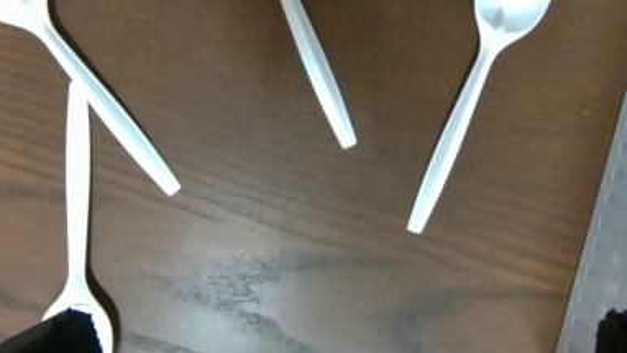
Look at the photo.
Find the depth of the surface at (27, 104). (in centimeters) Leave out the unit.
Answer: 27.1
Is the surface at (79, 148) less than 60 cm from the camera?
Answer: Yes.
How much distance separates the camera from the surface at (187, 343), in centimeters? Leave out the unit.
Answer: 28.9
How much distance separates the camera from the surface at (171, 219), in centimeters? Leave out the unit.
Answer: 28.0
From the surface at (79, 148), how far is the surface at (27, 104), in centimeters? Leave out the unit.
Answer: 3.3
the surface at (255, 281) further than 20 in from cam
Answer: No.
